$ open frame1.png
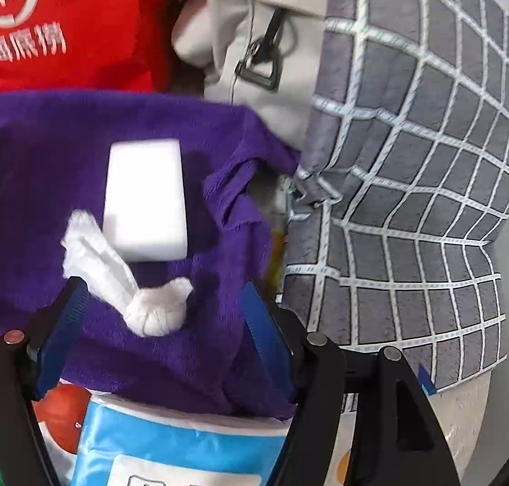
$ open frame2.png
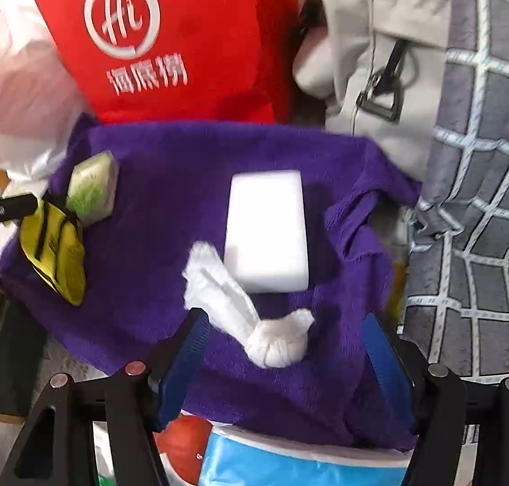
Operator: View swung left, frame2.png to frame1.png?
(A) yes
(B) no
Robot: B
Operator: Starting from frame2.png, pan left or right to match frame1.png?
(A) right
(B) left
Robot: A
